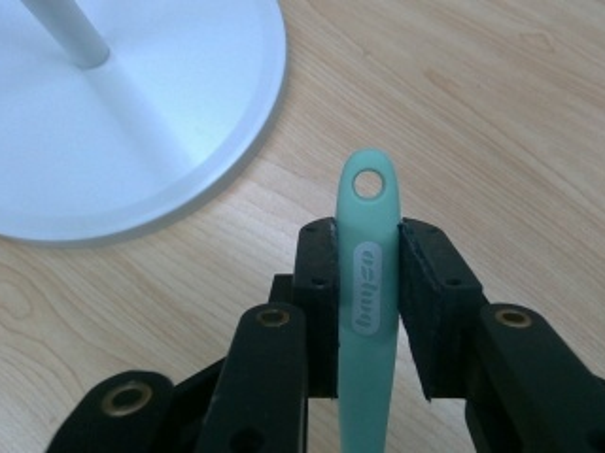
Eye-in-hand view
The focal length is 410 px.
Relative to the camera, the spot at 167,38 sits at a depth of 23.0 cm.
Relative to the camera, the spot at 475,306 sits at a depth of 7.2 cm.
Relative to the camera, the teal utensil at pixel 367,284 sits at a depth of 10.0 cm.
Relative to the camera, the spot at 267,100 sits at a depth of 21.4 cm.
Relative to the camera, the spot at 235,225 sits at a depth of 20.6 cm.
